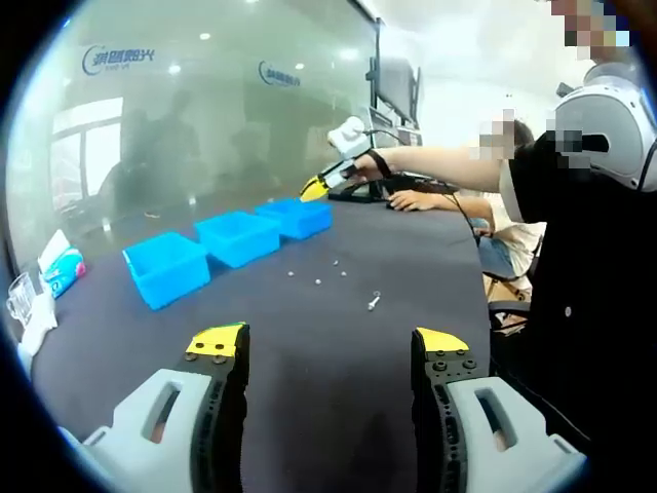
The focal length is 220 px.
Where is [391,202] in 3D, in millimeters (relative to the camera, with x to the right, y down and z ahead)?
(193, -122, 719)

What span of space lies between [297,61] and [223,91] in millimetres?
409

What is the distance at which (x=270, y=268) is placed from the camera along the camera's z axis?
330 millimetres

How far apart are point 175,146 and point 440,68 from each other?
7.863ft

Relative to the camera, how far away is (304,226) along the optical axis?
442 mm

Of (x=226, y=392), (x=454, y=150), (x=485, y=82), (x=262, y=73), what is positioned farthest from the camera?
(x=485, y=82)

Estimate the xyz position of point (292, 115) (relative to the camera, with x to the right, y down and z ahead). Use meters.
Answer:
(-0.176, -0.504, 0.781)

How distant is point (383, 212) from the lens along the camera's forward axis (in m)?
0.686

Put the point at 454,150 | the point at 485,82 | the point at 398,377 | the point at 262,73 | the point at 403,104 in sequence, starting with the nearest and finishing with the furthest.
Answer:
the point at 398,377
the point at 454,150
the point at 262,73
the point at 403,104
the point at 485,82

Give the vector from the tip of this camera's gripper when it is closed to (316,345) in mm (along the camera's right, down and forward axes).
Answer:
(-15, 50, 64)

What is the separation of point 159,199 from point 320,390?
0.584 meters

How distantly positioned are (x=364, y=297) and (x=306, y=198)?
0.856ft

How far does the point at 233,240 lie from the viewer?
1.013 ft

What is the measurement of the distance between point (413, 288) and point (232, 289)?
247 millimetres

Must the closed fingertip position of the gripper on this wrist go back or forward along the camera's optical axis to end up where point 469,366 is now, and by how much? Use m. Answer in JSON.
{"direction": "back", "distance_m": 0.059}

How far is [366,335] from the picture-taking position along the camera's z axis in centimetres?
20.1

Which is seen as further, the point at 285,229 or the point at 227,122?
the point at 227,122

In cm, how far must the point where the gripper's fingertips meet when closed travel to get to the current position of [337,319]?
10.6

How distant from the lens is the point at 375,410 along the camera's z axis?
0.122m

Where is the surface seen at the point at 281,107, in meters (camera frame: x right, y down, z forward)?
(-0.208, -0.513, 0.723)

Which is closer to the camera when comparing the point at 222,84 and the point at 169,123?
the point at 169,123

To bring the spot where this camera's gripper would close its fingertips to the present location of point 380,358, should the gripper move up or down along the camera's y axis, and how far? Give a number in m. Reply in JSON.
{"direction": "down", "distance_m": 0.057}

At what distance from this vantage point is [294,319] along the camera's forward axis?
222mm

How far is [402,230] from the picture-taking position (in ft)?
1.678

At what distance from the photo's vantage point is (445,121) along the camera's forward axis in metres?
1.749

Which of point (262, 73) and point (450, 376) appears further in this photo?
point (262, 73)

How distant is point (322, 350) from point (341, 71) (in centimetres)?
128.9
